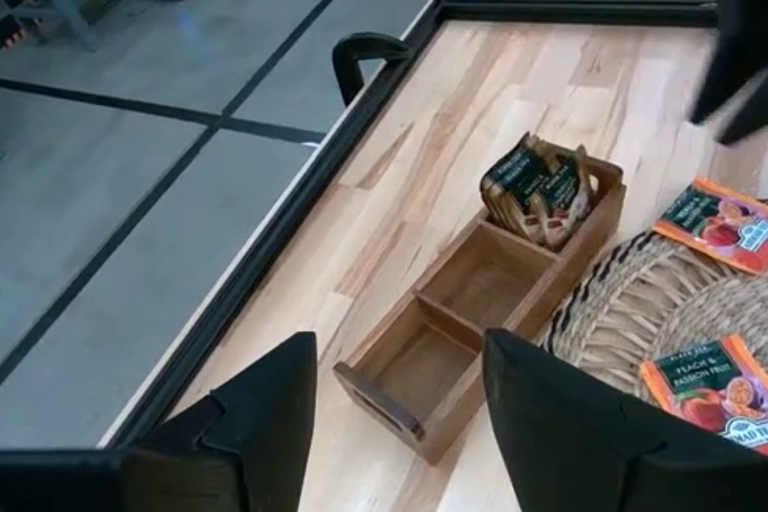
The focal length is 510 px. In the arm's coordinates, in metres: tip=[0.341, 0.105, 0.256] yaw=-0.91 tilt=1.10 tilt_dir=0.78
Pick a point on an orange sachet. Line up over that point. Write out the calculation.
Orange sachet: pixel (715, 220)
Spot straight below the gripper: below the picture
Error right in the picture ≈ 0.209 m
Error up in the picture ≈ 0.218 m
Picture right, in the arm's axes = (cos(yaw), sin(yaw)) = (cos(-0.91), sin(-0.91)) = (0.614, -0.790)
Picture up, in the arm's axes = (-sin(yaw), cos(yaw)) = (0.790, 0.614)
Move = error right · picture right + error up · picture up = 0.209 · (0.614, -0.790) + 0.218 · (0.790, 0.614) = (0.301, -0.031) m
Goal = tip + move = (0.341, 0.105) + (0.301, -0.031) = (0.642, 0.074) m
Length of the move = √(0.301² + (-0.031)²) = 0.303 m
Lined up before the move (within 0.02 m)? 0.303 ≥ 0.02, so no
